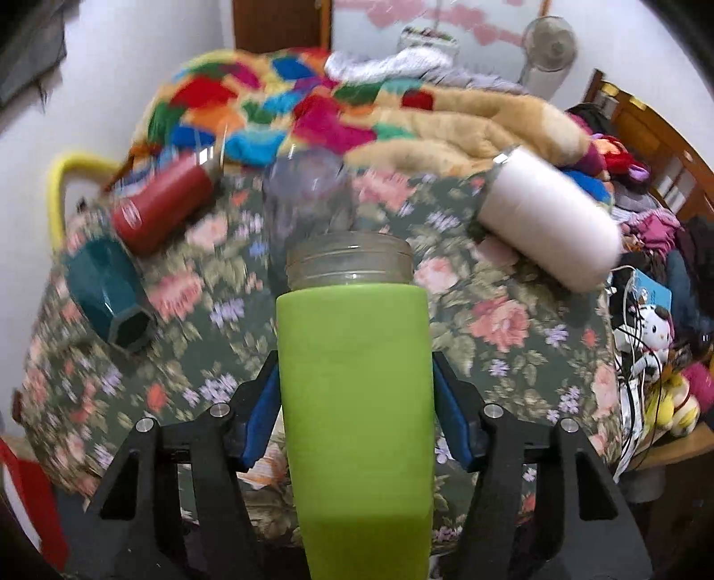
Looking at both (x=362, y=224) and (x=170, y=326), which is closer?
(x=170, y=326)

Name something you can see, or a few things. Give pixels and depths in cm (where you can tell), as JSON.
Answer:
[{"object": "clear tumbler", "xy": [308, 196]}, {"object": "lime-green cup", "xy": [357, 402], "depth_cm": 8.2}, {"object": "floral bedspread", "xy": [513, 321], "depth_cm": 20.2}]

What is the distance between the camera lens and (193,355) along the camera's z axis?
179 millimetres

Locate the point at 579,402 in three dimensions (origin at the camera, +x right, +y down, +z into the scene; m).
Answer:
(0.195, 0.101, 0.166)

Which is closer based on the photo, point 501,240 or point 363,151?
point 501,240

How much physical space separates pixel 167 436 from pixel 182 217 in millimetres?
236

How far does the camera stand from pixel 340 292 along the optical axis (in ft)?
0.28

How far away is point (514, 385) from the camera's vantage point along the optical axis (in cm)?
17.7

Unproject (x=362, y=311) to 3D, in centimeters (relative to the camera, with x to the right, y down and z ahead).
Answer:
(0.1, 0.7, 8.5)

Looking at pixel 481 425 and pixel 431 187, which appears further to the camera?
pixel 431 187

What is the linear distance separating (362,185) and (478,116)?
0.47 meters

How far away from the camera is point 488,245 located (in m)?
0.24

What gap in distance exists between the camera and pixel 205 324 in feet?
0.63

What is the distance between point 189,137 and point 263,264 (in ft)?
1.48

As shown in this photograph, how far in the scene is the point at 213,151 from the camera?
0.24 meters

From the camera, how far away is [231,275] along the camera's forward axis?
214 mm

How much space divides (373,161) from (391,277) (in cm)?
38.9

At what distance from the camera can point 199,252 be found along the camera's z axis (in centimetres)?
22.6
